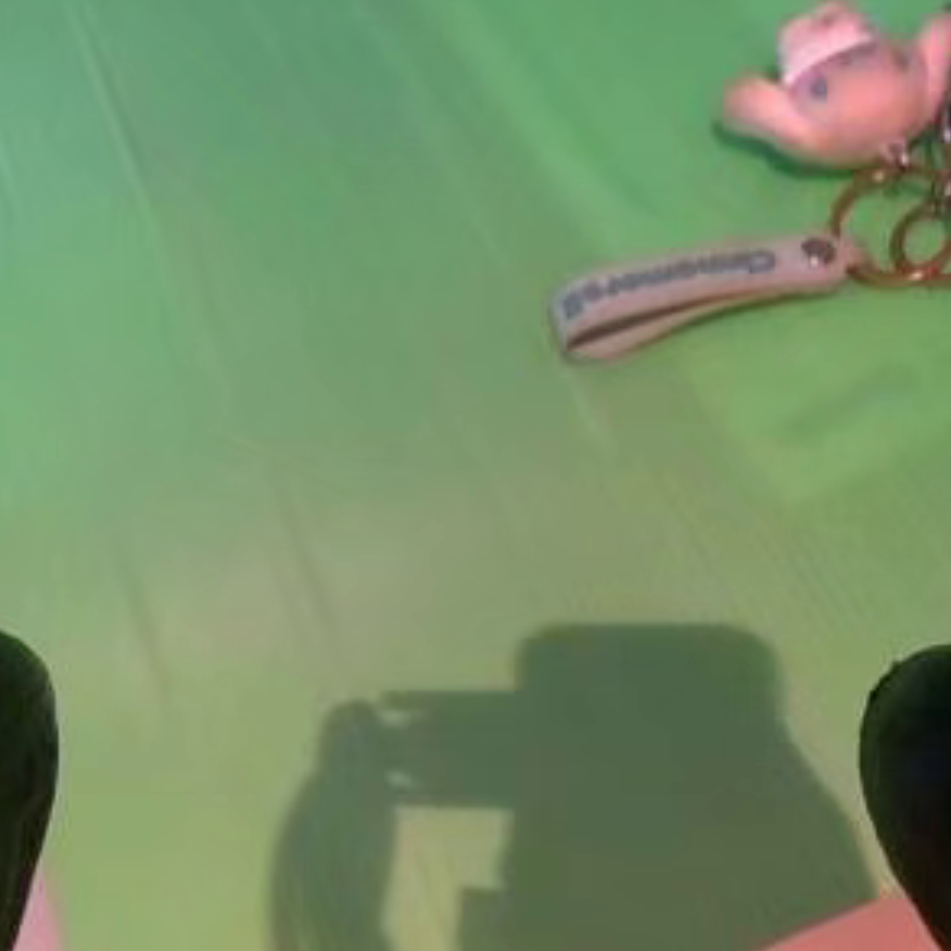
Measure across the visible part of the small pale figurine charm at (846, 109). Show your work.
True size: about 3.6 cm
Edges: (841, 168), (855, 9)
Size in pixels = sqrt((855 - 841)^2 + (168 - 9)^2) = 160 px
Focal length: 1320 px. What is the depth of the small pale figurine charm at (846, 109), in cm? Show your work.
Depth = focal length * true size / size in pixels = 1320 * 3.6 / 160 = 29.7 cm
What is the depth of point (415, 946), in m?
0.261
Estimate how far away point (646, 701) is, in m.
0.270
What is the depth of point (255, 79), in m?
0.363
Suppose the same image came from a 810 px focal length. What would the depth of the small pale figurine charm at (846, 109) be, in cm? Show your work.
Depth = focal length * true size / size in pixels = 810 * 3.6 / 160 = 18.2 cm
